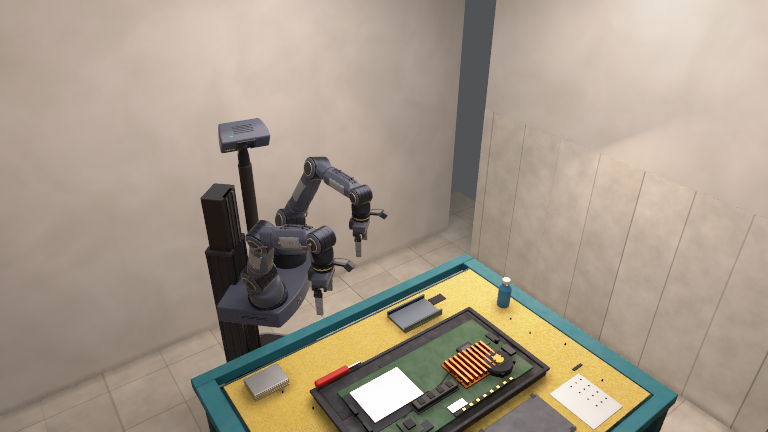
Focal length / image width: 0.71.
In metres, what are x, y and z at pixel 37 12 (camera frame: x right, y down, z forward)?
(-1.347, -0.791, 2.135)

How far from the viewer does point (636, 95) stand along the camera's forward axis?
256.5 cm

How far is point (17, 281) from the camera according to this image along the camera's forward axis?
8.238ft

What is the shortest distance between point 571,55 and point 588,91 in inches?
8.00

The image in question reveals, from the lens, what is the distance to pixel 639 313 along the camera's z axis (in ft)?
9.566

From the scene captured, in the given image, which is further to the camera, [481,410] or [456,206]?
[456,206]

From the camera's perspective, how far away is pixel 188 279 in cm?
304.6

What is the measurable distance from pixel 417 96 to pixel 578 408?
2215 mm

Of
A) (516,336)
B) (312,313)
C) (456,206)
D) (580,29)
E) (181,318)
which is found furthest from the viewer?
(456,206)

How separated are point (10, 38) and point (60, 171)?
57.6 centimetres

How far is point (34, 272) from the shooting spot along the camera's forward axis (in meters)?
2.539

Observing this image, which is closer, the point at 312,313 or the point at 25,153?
the point at 25,153

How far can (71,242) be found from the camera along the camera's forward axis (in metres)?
2.582

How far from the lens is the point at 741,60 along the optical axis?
216.7cm

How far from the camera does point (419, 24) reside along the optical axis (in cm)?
325.6

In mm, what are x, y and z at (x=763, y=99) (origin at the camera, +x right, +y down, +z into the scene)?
(1483, -455, 2146)

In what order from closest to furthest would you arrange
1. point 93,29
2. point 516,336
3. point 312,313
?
1. point 516,336
2. point 93,29
3. point 312,313

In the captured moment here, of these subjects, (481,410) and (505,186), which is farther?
(505,186)

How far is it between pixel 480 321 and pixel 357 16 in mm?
1792

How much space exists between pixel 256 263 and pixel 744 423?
7.931ft

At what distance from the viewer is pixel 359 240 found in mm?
2053

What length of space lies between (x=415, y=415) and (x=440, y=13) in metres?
2.443

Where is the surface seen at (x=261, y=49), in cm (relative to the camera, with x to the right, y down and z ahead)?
(-61.1, -83.0, 273.9)
